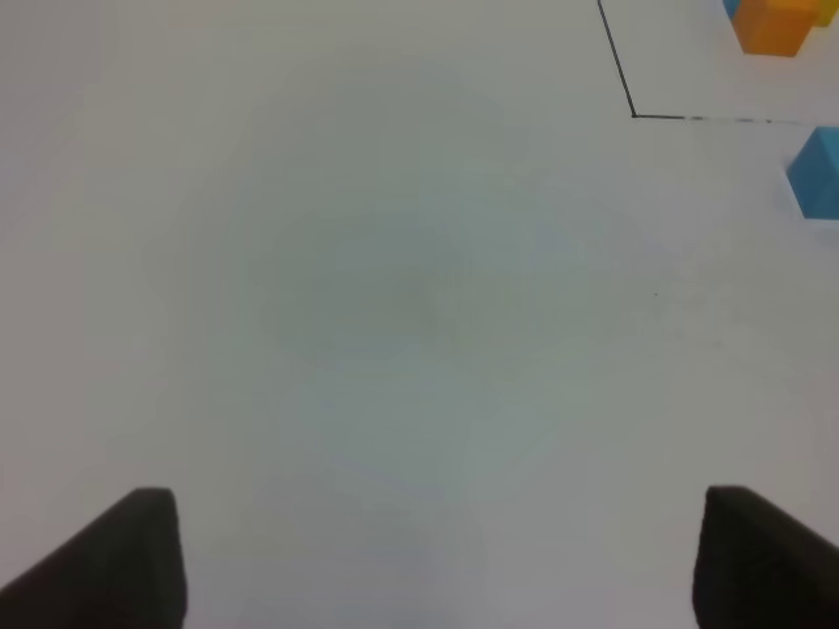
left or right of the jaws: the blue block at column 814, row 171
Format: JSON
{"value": "right"}
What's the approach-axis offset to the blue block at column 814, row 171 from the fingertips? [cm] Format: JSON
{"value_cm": 36.7}
